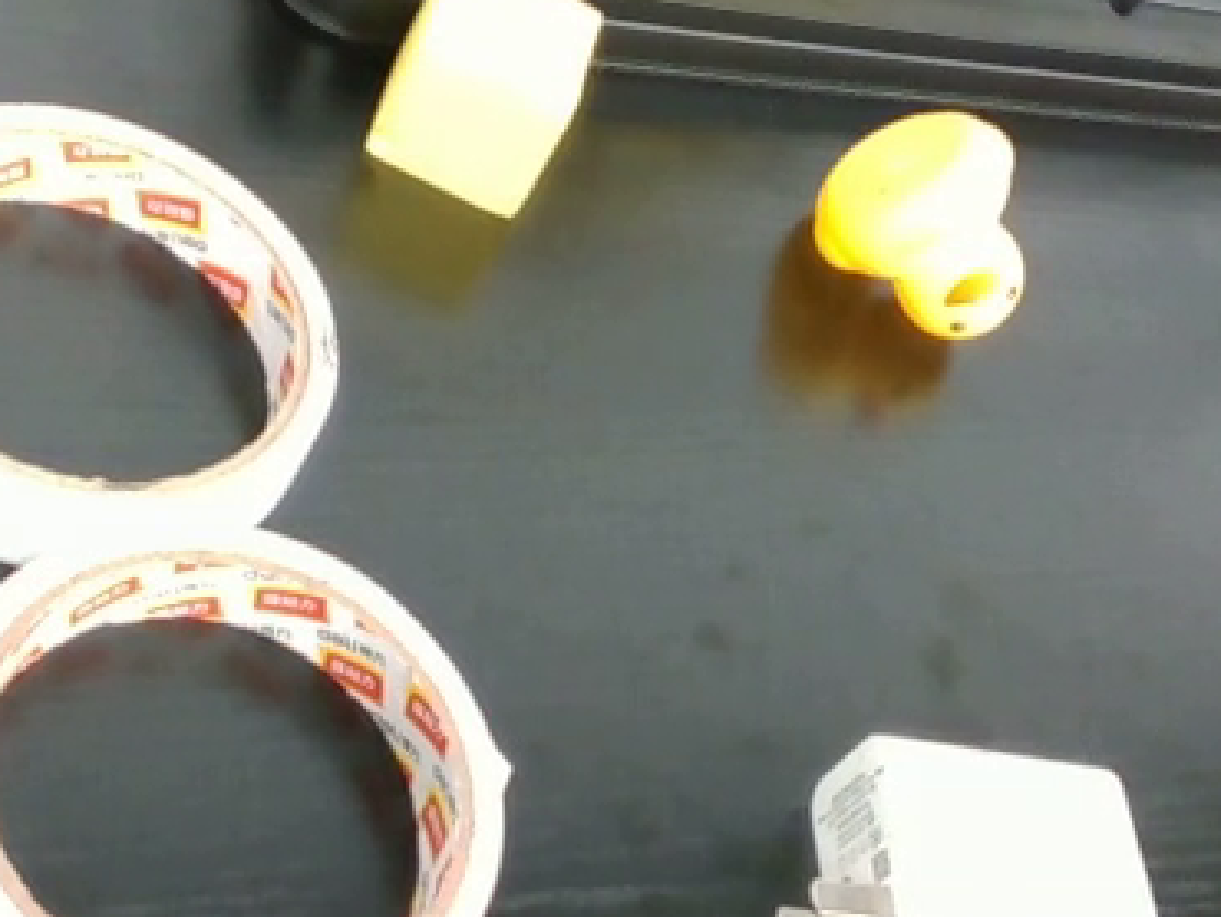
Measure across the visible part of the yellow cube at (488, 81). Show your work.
Real size ~ 3.9 cm
Opposite edges: (407, 43), (568, 120)
Size in the image = sqrt((568 - 407)**2 + (120 - 43)**2) = 178 px
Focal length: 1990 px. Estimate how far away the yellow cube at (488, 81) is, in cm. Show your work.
Depth = focal length * real size / size in the image = 1990 * 3.9 / 178 = 43.6 cm
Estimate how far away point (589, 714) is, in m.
0.39
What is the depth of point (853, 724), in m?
0.41
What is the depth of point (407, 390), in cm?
41.8
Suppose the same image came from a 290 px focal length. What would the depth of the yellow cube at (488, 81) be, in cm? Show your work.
Depth = focal length * real size / size in the image = 290 * 3.9 / 178 = 6.4 cm
